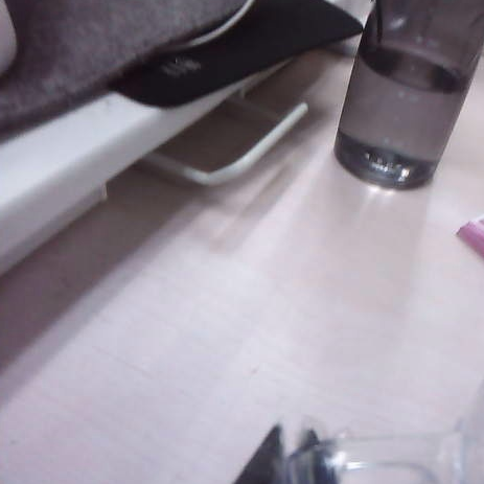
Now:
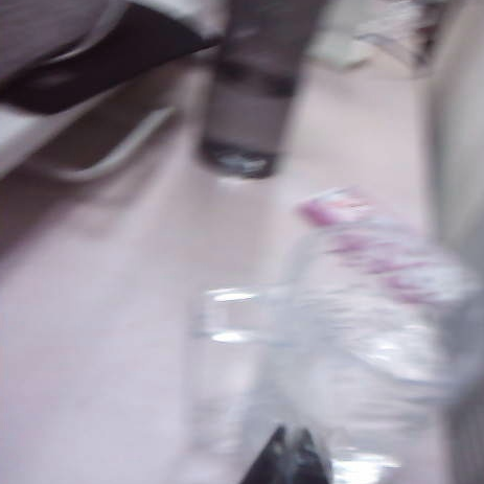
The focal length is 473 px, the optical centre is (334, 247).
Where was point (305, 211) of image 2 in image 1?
[471, 234]
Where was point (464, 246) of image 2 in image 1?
out of view
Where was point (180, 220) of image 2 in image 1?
[316, 236]
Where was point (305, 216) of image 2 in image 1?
[470, 240]
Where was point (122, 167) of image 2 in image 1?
[258, 168]
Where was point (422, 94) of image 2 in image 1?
out of view
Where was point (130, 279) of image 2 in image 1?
[253, 310]
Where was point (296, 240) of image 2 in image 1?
[456, 274]
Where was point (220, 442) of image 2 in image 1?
out of view
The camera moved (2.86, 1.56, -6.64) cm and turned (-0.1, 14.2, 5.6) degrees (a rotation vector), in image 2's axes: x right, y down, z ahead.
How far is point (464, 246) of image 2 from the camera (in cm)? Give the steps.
Same point in image 1: out of view, so can't triangulate
Depth by eye ≈ 41.5 cm
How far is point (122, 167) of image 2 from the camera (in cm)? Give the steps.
Same point in image 1: (258, 168)
Lens distortion: small
Corrected for the turn = (258, 168) rotated by (0.1, -14.2, -5.6) degrees = (122, 175)
Shift in y = 175 - 167 = 8 px, too small to triangulate
Depth by eye ≈ 33.2 cm
